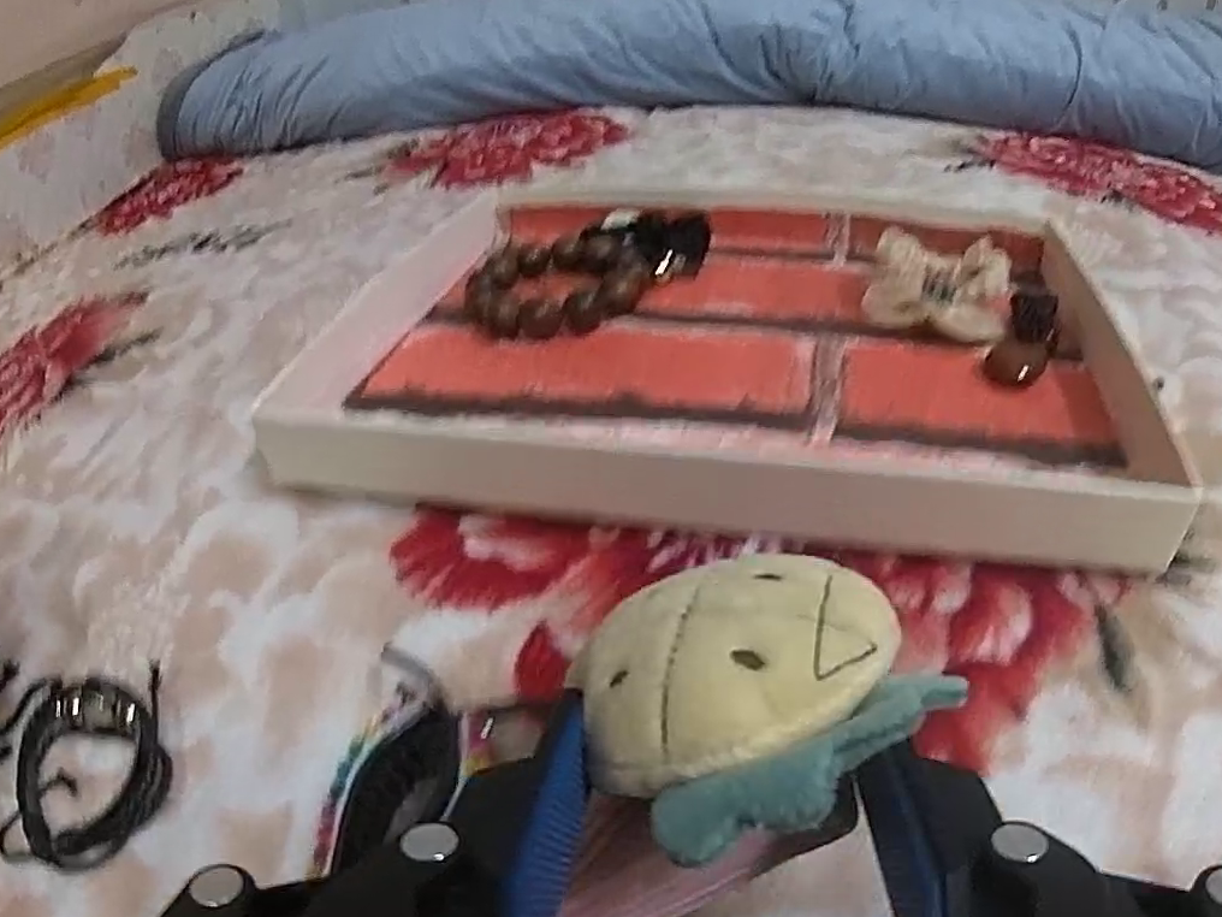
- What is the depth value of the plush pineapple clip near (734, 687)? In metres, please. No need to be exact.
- about 0.10 m
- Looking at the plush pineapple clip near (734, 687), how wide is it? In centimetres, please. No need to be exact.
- about 5 cm
